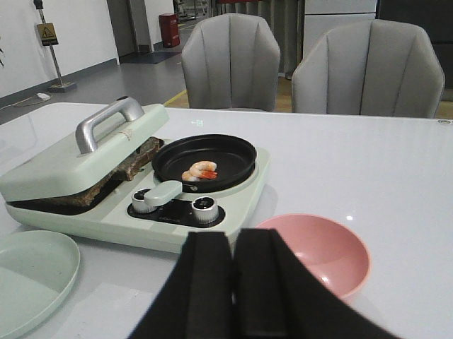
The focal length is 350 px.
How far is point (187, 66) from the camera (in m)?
1.71
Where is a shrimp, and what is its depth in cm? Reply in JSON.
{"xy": [202, 169], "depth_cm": 52.8}
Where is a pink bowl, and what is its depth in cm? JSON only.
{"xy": [329, 250], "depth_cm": 40.1}
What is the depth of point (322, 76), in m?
1.26
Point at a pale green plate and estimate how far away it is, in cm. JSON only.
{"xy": [39, 260], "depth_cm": 46.5}
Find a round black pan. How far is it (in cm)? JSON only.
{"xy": [233, 155], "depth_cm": 58.9}
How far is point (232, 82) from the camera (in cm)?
183.2
